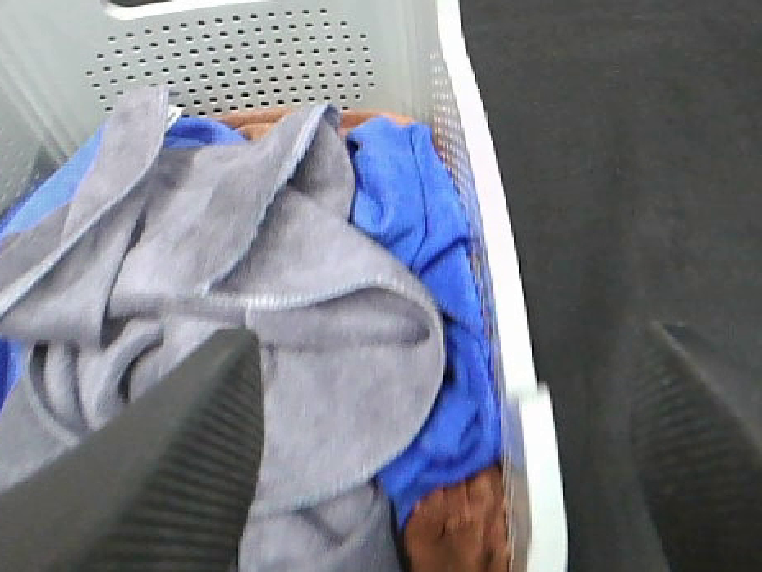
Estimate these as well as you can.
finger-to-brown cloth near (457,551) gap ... 26.0 centimetres
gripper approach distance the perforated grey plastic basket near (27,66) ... 35.6 centimetres
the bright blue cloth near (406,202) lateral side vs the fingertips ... left
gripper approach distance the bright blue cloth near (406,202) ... 28.3 centimetres
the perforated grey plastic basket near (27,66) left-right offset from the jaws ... 23.2 centimetres left
